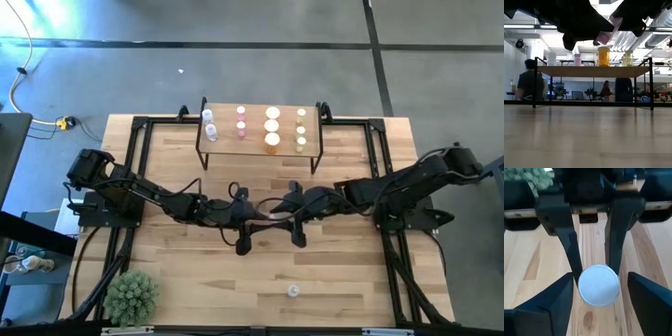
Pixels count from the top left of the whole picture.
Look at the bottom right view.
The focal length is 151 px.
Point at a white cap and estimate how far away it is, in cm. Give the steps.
Pixel: (597, 284)
Edges: (598, 264), (598, 306)
Apparent size = 306 − 264 = 42 px
Actual size ≈ 2.7 cm
Depth = focal length × actual size ÷ apparent size = 151 × 2.7 ÷ 42 = 9.7 cm
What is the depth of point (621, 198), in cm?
12.6
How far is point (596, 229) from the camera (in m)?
0.402
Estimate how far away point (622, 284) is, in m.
0.300
